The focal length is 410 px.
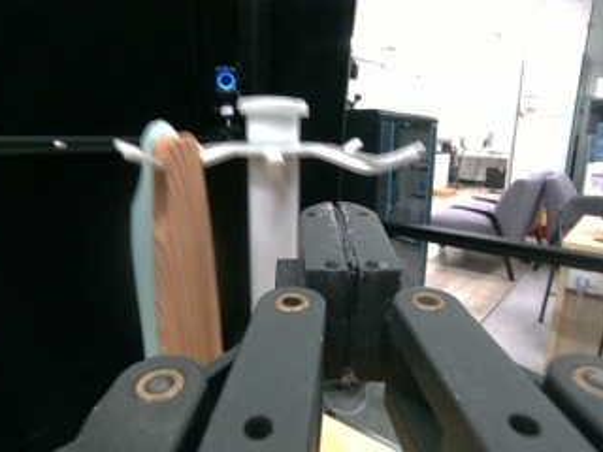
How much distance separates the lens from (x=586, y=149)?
354.2cm

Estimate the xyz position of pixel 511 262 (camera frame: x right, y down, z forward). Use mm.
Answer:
(1712, 300, 3281)

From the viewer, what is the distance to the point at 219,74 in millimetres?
1290

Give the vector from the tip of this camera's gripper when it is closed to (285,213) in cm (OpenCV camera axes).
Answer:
(-1.8, -1.1, 3.8)

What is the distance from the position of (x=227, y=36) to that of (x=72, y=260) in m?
0.824

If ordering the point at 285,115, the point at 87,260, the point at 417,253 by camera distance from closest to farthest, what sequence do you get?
the point at 285,115
the point at 87,260
the point at 417,253

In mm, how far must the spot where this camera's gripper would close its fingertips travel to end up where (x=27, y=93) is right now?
1081

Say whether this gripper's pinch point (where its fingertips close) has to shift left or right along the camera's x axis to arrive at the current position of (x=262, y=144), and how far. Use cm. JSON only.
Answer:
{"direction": "left", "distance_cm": 2.5}

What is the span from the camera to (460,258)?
3.465 metres

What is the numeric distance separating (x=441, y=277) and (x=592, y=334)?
1.773m

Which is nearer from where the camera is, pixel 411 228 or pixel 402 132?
pixel 411 228

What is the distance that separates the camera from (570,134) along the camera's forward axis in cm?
397.6

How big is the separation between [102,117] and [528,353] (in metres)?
2.116

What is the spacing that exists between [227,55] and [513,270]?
2807mm

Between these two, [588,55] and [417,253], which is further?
[588,55]

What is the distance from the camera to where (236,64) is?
135.9cm

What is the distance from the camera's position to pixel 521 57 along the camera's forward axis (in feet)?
13.527

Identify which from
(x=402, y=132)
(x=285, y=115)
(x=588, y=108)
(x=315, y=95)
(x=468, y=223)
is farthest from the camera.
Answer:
(x=588, y=108)

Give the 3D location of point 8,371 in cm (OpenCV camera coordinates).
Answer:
(-70.0, 34.9, 99.0)

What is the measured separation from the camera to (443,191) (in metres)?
4.650

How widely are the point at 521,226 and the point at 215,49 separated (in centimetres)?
262.0

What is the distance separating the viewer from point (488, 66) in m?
4.301

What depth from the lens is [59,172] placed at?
1.001 metres

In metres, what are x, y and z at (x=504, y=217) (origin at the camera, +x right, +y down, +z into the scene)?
(1.496, -0.063, 2.977)

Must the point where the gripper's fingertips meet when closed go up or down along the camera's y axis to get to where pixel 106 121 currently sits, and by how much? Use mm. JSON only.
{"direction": "up", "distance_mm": 279}

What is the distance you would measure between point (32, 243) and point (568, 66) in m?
4.645

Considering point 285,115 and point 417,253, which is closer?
point 285,115
